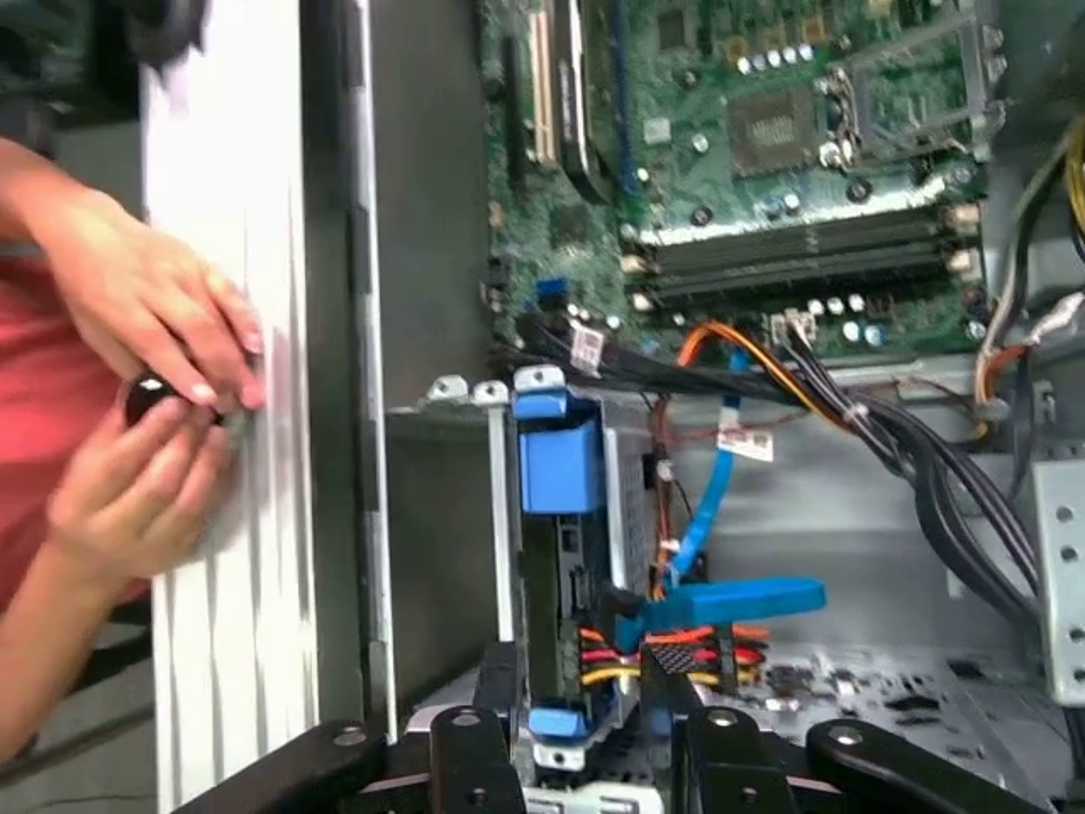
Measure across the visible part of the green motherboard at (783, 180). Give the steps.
Real size ≈ 25.1 cm
Edges: (490, 180), (984, 180)
Size in the image = 984 - 490 = 494 px
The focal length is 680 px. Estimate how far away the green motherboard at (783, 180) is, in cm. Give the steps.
Distance from the camera = focal length * real size / size in the image = 680 * 25.1 / 494 = 34.6 cm
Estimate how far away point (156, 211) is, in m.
0.51
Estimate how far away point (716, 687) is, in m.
0.21
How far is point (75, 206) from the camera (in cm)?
47.3
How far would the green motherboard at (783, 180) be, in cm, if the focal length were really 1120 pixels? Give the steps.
Distance from the camera = focal length * real size / size in the image = 1120 * 25.1 / 494 = 56.9 cm
